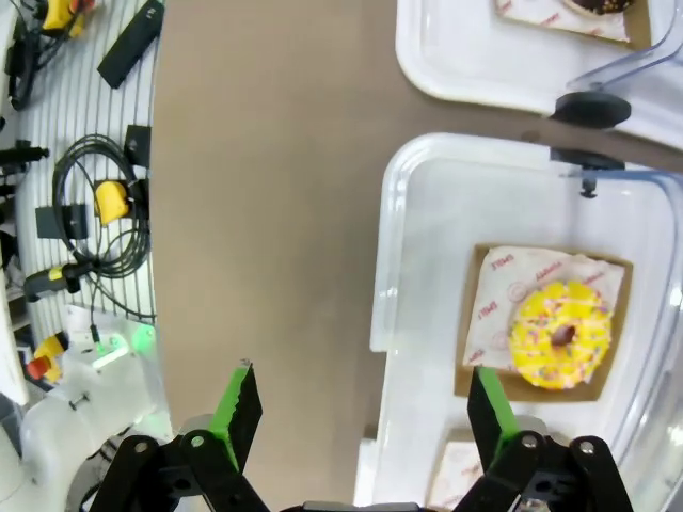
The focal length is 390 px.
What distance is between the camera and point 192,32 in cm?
31.3

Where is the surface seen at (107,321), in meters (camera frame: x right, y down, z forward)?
(-0.409, 0.097, 0.581)

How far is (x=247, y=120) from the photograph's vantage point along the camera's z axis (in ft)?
1.06

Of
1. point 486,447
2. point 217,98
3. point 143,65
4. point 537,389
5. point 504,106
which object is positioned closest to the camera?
point 486,447

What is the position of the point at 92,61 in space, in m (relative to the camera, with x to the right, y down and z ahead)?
(-0.430, -0.351, 0.497)

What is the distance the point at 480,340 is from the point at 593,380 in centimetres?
11.6

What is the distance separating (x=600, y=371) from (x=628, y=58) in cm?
27.0

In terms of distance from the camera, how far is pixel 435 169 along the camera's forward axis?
0.952ft

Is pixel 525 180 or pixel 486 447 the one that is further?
pixel 525 180

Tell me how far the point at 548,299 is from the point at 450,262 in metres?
0.09

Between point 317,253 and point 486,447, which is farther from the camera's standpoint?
point 317,253

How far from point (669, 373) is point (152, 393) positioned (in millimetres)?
738

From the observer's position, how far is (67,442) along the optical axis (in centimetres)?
39.2

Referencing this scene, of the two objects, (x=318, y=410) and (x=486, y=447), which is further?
(x=318, y=410)

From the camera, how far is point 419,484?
369 mm

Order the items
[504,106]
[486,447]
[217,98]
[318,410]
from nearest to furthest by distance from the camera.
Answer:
[486,447], [504,106], [217,98], [318,410]

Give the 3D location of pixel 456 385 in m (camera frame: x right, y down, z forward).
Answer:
(0.098, 0.104, 0.314)

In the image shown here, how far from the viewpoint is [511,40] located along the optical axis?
25.5cm

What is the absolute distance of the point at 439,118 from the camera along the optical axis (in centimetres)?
29.2

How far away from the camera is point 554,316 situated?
272mm

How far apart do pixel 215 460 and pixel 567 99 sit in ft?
0.95

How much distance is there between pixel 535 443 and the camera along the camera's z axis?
0.09 m

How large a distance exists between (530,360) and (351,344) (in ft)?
0.53
